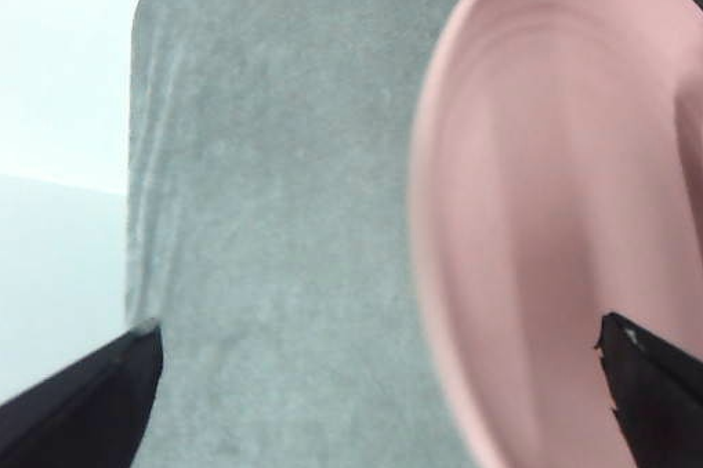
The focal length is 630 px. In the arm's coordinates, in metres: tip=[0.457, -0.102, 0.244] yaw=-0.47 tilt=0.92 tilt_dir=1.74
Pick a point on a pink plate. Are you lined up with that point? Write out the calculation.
Pink plate: pixel (583, 188)
Spot straight below the gripper: (476, 347)
Error right in the image ≈ 0.003 m
Error up in the image ≈ 0.059 m
Image right, in the arm's axes = (cos(yaw), sin(yaw)) = (cos(-0.47), sin(-0.47)) = (0.892, -0.453)
Image up, in the arm's axes = (-sin(yaw), cos(yaw)) = (0.453, 0.892)
Move = error right × image right + error up × image up = 0.003 × (0.892, -0.453) + 0.059 × (0.453, 0.892) = (0.029, 0.051) m
Target = tip + move = (0.457, -0.102) + (0.029, 0.051) = (0.486, -0.051) m
Distance to move = √(0.029² + 0.051²) = 0.059 m
Lined up (within 0.02 m)? 0.059 ≥ 0.02, so no
